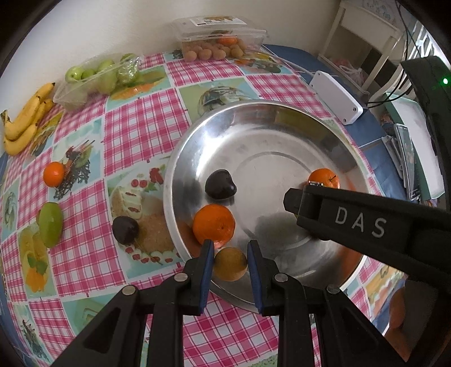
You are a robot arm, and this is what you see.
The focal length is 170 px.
In this image, the depth of the small yellow-brown fruit is roughly 10.8 cm.
The distance from the camera to the steel bowl is 19.5 cm.
To fit around the dark plum, the fingers should spread 2.8 cm.
The estimated depth of the dark plum from the camera is 15.8 cm.
Going straight from the small yellow-brown fruit @ (230,264) to the steel bowl @ (282,112) covers 18.9 cm.
